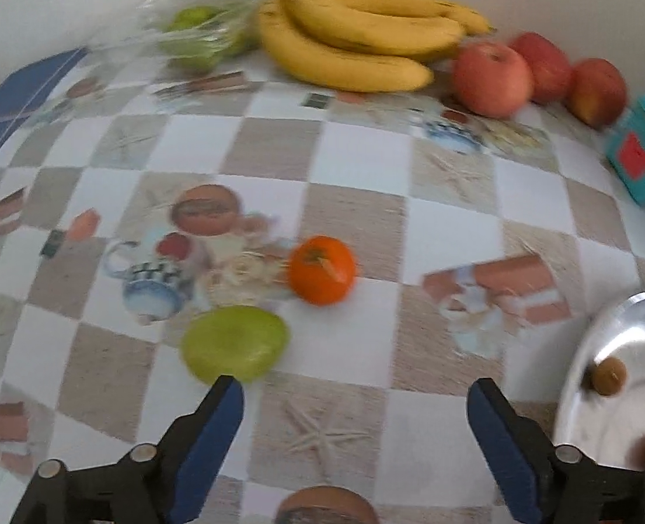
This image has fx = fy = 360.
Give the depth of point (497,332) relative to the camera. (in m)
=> Around 0.190 m.
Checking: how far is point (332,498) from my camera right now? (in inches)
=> Around 6.0 in.
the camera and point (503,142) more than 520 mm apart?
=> No.
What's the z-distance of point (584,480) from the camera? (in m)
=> Around 0.053 m.
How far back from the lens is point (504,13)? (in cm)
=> Around 29.4 cm.
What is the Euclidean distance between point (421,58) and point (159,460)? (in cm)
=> Around 33.3 cm.
